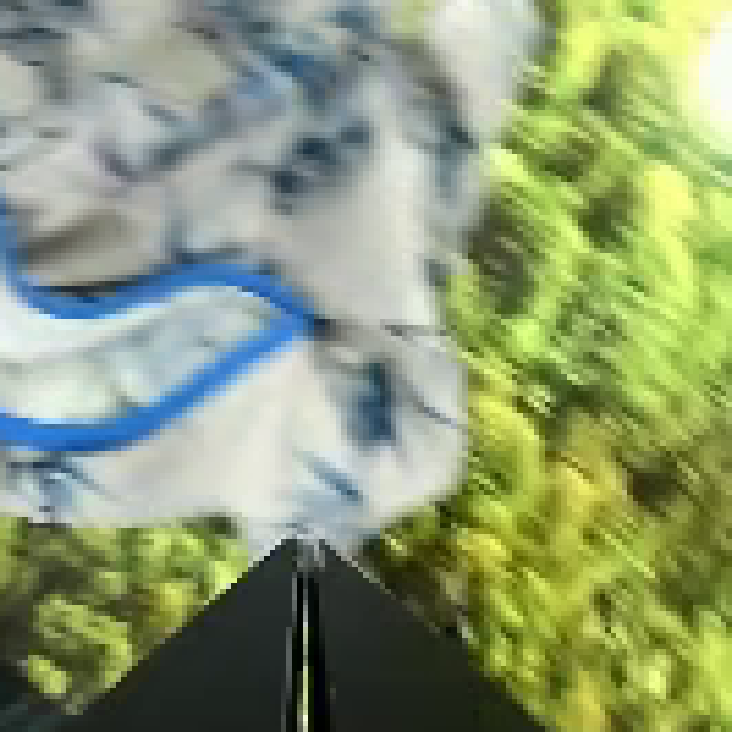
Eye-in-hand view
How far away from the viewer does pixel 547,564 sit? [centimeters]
Pixel 547,564 sits about 39.8 centimeters away.
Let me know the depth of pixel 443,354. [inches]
It's 15.9 inches away.
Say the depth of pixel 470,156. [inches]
I'd estimate 15.9 inches.
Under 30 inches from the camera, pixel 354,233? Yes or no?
Yes.
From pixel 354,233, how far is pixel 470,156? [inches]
About 1.7 inches.
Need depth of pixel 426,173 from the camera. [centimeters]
Pixel 426,173 sits about 40.4 centimeters away.
